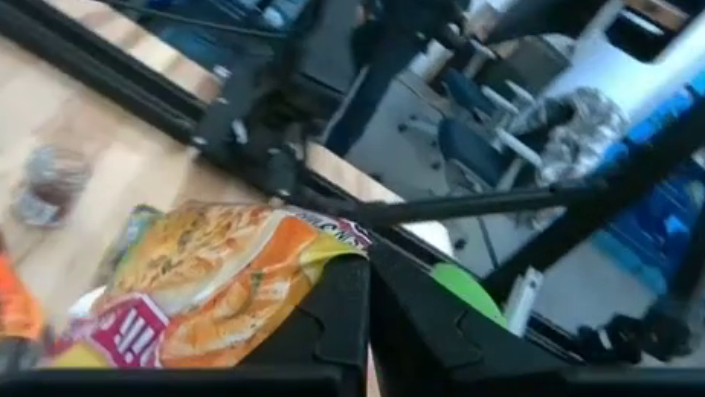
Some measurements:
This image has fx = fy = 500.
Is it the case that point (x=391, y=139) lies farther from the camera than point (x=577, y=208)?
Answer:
Yes.
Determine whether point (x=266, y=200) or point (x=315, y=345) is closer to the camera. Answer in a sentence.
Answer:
Of point (x=266, y=200) and point (x=315, y=345), the lower depth value goes to point (x=315, y=345).
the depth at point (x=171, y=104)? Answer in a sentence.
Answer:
Point (x=171, y=104) has a depth from the camera of 55.7cm.
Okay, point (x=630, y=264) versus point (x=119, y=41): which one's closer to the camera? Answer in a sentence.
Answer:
Between point (x=630, y=264) and point (x=119, y=41), the one closer to the camera is point (x=119, y=41).
